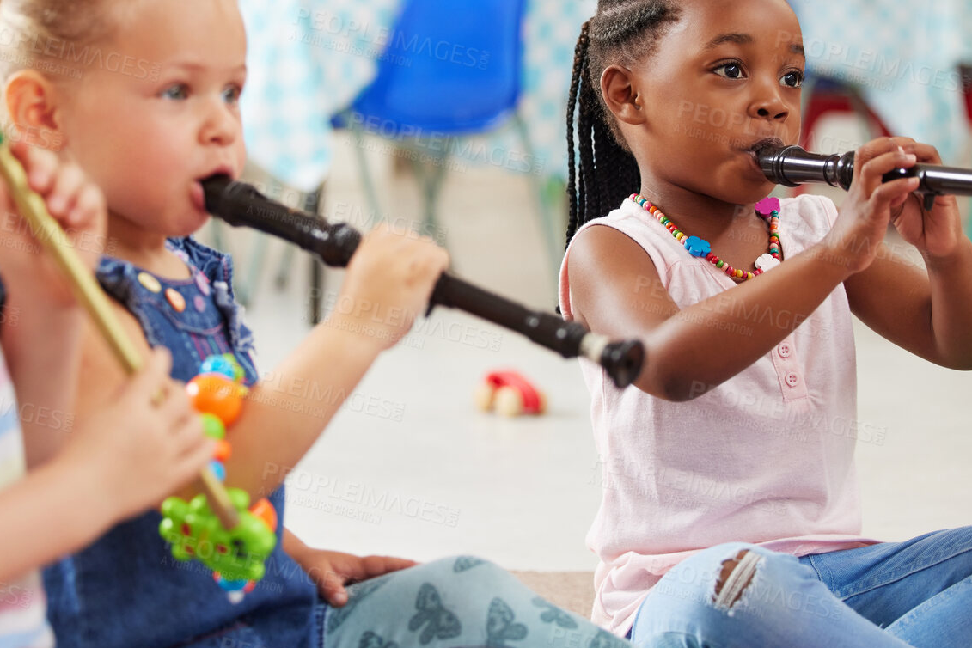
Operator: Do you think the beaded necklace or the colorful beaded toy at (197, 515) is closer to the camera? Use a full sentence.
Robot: Between the beaded necklace and the colorful beaded toy at (197, 515), the one more in the foreground is the colorful beaded toy.
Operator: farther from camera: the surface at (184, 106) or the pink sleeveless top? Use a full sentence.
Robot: Between the surface at (184, 106) and the pink sleeveless top, the greater distance from the camera belongs to the pink sleeveless top.
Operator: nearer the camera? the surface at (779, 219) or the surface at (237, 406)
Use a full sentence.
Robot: Of the two, the surface at (779, 219) and the surface at (237, 406), the one nearest the camera is the surface at (237, 406).
